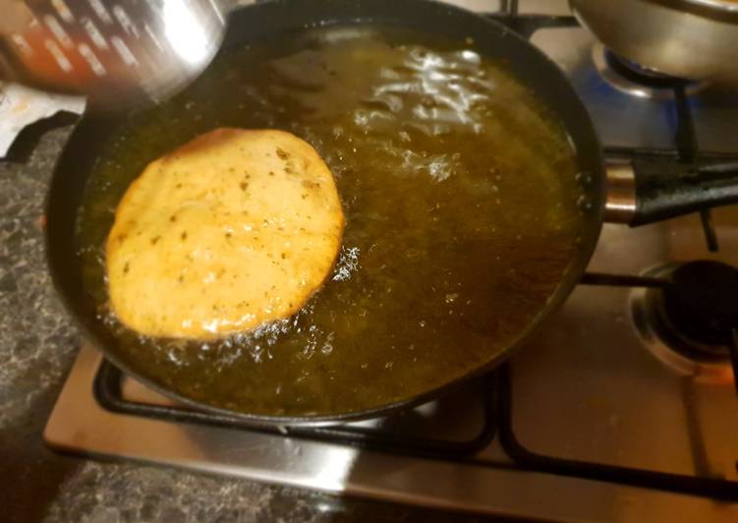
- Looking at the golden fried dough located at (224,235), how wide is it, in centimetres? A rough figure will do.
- In reality, the golden fried dough located at (224,235) is 13 centimetres wide.
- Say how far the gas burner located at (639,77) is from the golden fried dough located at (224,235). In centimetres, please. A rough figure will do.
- As the crow flies, the gas burner located at (639,77) to the golden fried dough located at (224,235) is 27 centimetres.
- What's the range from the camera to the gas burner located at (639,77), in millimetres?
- The gas burner located at (639,77) appears at a camera distance of 564 millimetres.
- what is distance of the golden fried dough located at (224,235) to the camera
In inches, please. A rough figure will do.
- The depth of the golden fried dough located at (224,235) is 19 inches.
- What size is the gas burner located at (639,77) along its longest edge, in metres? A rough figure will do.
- Taking its longest dimension, the gas burner located at (639,77) measures about 0.07 metres.
